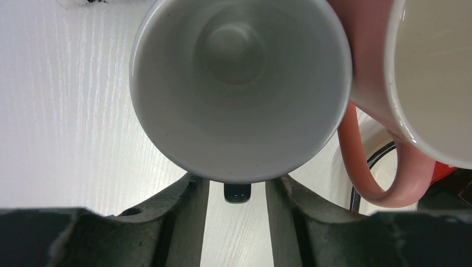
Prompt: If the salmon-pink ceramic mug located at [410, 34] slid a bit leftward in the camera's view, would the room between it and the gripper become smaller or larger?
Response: smaller

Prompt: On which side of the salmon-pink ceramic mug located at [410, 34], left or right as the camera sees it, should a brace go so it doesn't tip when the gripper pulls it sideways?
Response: left

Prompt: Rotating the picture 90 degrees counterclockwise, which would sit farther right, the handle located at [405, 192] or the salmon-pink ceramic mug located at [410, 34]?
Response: the handle

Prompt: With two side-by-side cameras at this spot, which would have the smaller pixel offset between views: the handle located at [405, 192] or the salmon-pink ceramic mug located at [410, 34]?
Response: the salmon-pink ceramic mug

